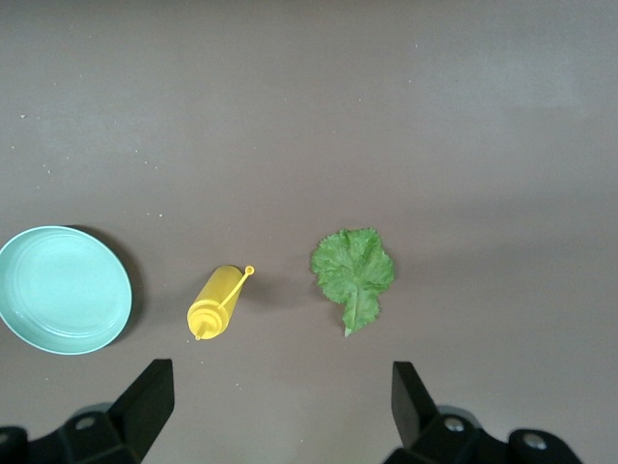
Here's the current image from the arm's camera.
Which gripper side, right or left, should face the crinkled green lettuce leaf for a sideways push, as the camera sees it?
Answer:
Right.
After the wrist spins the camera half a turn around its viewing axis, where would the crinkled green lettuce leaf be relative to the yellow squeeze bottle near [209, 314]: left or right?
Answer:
Left.
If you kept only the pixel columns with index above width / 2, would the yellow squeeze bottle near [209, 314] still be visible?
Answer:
No.
